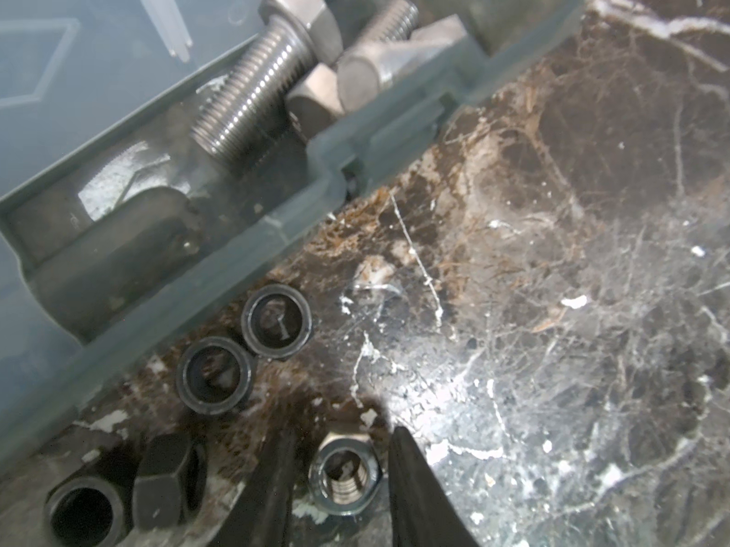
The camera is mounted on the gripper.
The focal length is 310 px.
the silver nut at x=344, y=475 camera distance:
10.0 cm
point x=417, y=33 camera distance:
9.2 cm
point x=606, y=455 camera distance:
11.8 cm
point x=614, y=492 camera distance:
11.8 cm
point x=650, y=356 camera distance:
12.4 cm
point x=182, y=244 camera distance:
9.4 cm
